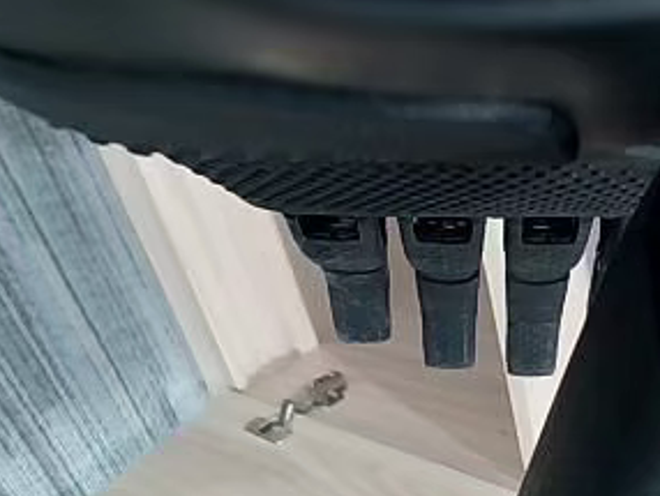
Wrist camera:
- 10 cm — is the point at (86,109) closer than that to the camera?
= Yes.
